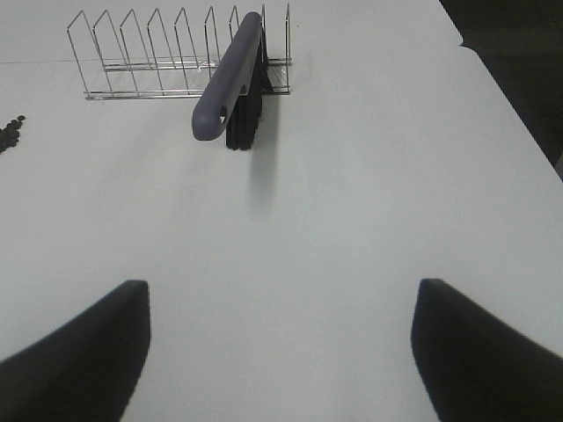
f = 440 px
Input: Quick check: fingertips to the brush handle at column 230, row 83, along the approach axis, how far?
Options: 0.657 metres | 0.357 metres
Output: 0.357 metres
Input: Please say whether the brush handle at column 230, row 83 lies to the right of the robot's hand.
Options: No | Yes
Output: No
